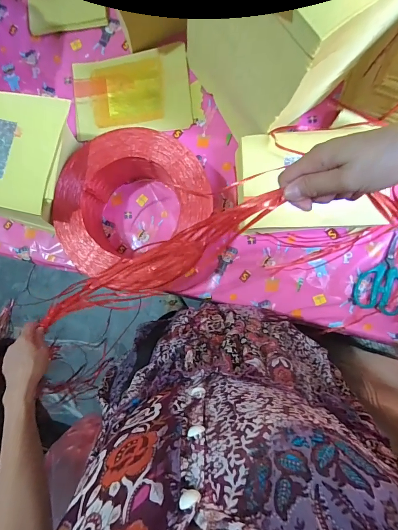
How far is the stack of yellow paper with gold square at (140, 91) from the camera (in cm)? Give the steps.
Opposite edges: (73, 98), (190, 84)
True size ≈ 23.6 cm
Size in pixels = √((190 − 73)² + (98 − 84)²) = 118 px
Focal length ≈ 320 px
Distance from the camera = focal length × true size / size in pixels = 320 × 23.6 / 118 = 64.0 cm
